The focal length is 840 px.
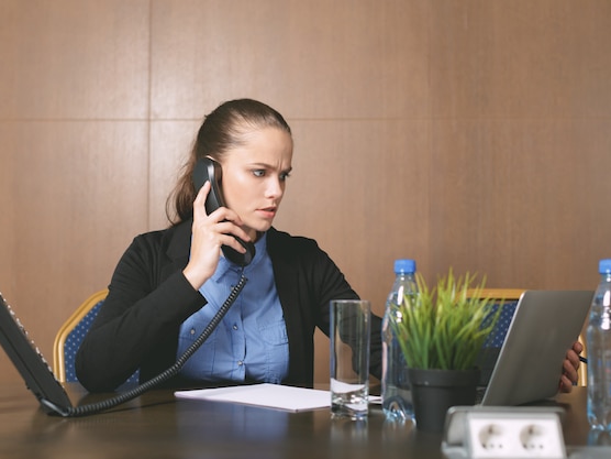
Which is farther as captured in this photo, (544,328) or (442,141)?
(442,141)

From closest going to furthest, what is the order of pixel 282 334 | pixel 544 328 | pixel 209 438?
pixel 209 438 → pixel 544 328 → pixel 282 334

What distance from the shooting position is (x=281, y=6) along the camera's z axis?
3.25 metres

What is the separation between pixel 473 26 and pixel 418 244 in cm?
87

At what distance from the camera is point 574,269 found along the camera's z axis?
10.5 feet

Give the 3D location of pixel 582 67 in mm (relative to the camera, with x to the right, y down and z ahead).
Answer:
(1062, -618, 3216)

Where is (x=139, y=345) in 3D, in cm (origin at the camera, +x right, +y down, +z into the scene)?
(-32, 22, 162)

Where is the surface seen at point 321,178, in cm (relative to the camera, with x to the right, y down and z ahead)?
(6, -20, 323)

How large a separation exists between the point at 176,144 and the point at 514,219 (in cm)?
134

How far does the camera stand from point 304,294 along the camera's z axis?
2.07 m

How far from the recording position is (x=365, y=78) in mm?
3241

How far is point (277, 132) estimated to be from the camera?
2.02m

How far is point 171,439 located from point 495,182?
237 cm

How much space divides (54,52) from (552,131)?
1947mm

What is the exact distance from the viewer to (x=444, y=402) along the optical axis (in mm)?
1132

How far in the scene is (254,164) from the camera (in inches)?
77.0

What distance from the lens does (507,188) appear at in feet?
10.5

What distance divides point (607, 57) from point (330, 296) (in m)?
1.75

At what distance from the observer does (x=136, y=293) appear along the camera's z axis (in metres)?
1.86

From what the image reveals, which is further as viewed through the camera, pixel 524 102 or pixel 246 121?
pixel 524 102

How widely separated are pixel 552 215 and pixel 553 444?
2.41m

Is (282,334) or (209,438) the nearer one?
(209,438)

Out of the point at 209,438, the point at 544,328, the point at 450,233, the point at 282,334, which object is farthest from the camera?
the point at 450,233
